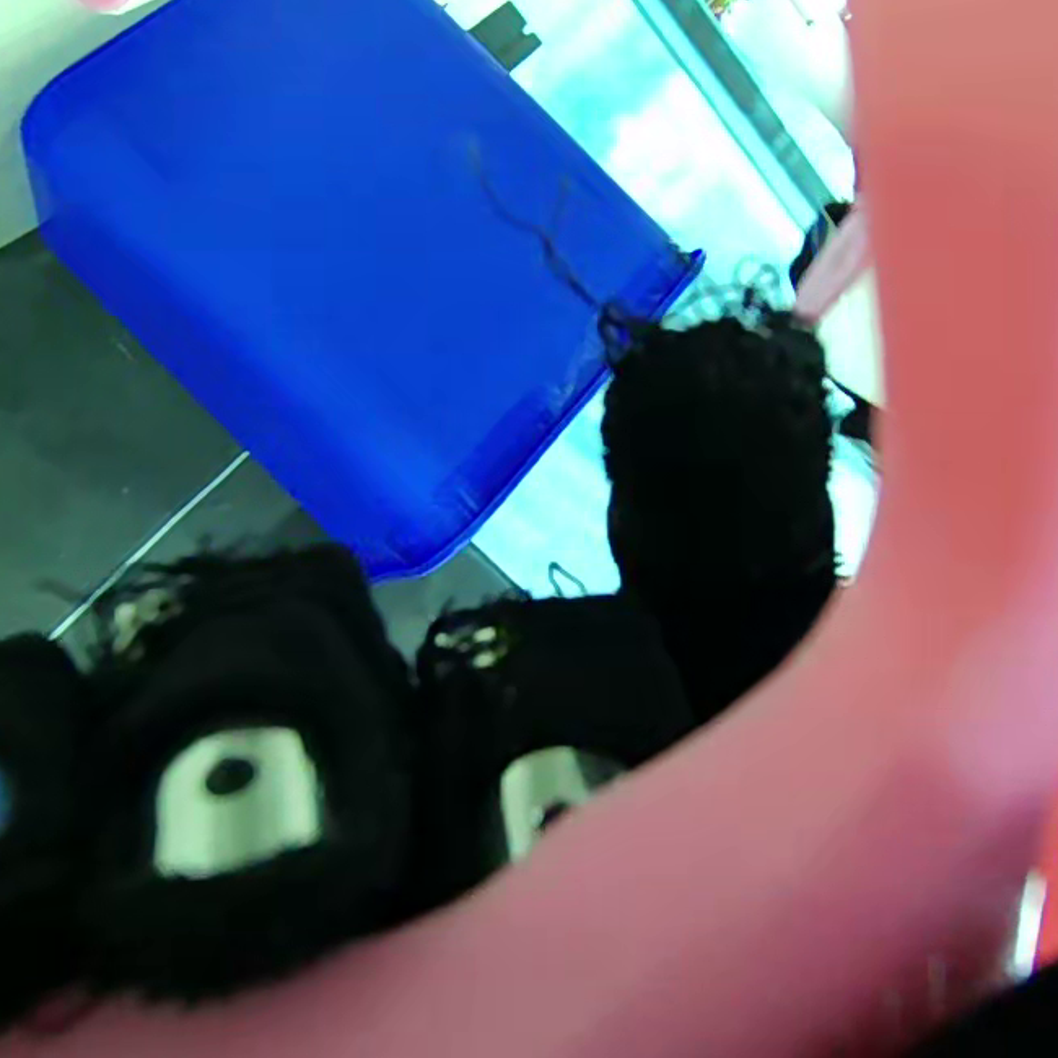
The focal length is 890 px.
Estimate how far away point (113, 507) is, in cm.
48.3
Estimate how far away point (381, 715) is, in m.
0.069
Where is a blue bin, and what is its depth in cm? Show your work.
Position in the image: (292, 152)
Edge pixels: (133, 28), (555, 435)
Size in the image = √((555 − 133)² + (435 − 28)²) = 586 px
Physical size ≈ 24.5 cm
Distance = focal length × physical size ÷ size in the image = 890 × 24.5 ÷ 586 = 37.2 cm
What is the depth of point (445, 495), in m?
0.395
